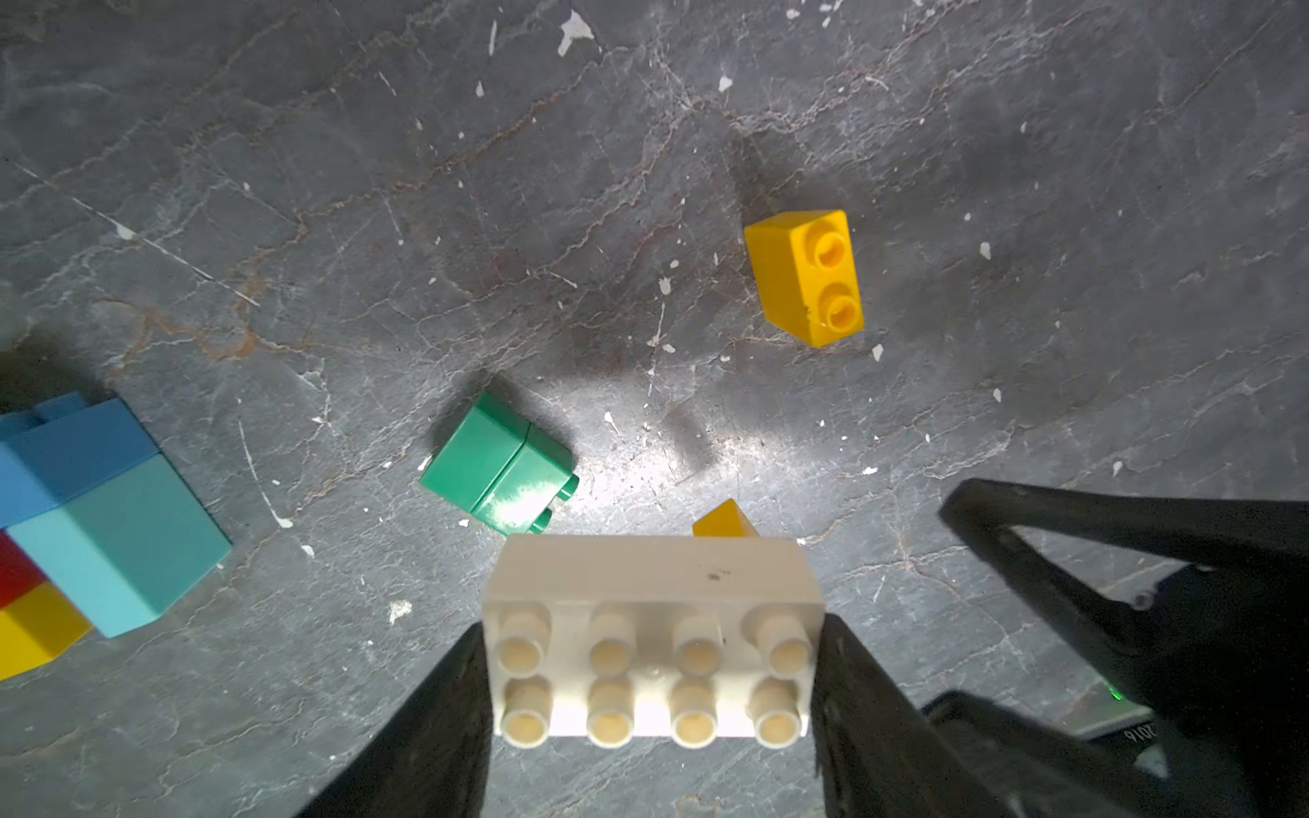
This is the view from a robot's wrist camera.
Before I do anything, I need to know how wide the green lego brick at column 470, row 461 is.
1.9 centimetres
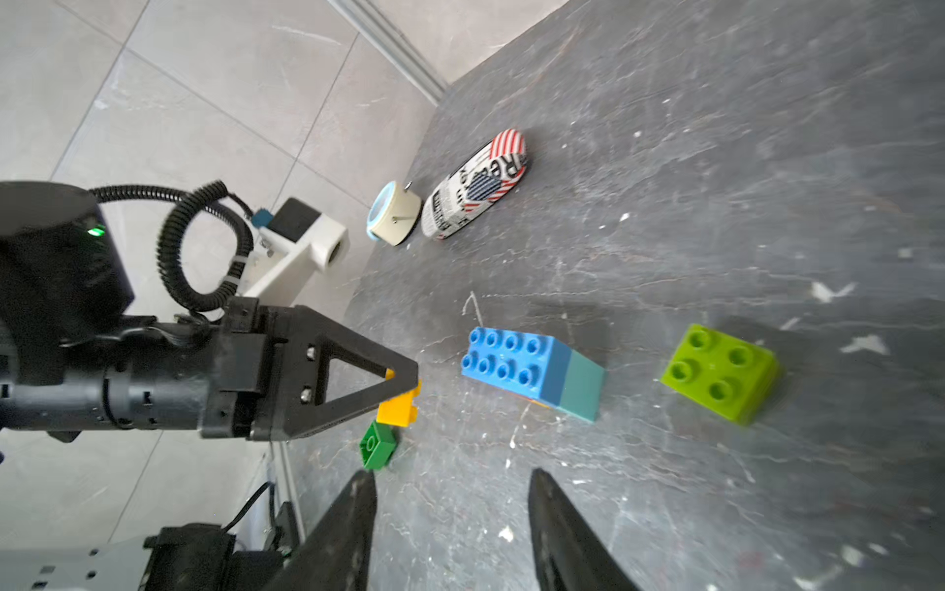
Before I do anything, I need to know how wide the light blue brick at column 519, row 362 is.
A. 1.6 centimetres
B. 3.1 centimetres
B. 3.1 centimetres
